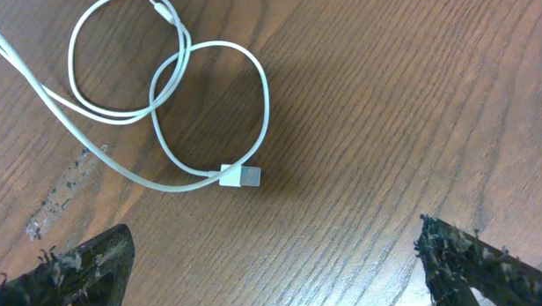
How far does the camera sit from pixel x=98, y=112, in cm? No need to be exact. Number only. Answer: 20
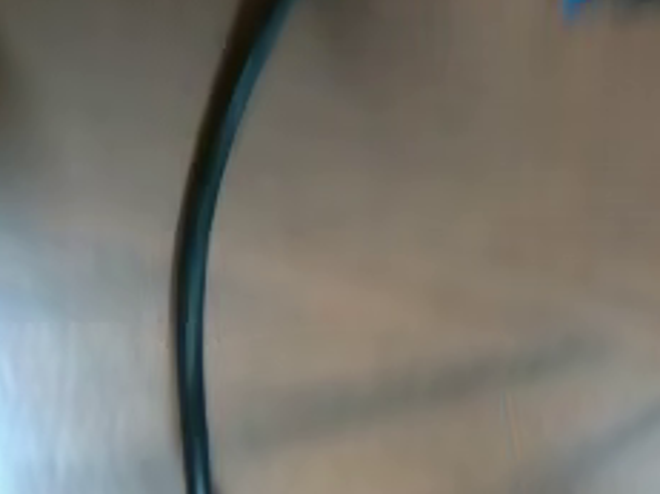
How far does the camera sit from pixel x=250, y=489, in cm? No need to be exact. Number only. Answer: 17
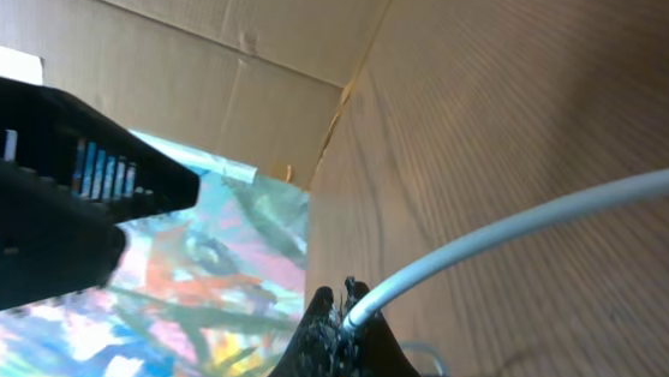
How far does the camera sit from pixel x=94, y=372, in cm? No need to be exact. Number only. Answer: 111
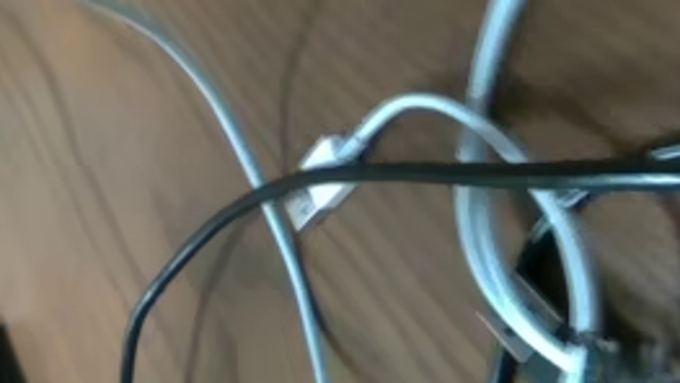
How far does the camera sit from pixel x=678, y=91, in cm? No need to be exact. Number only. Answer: 15
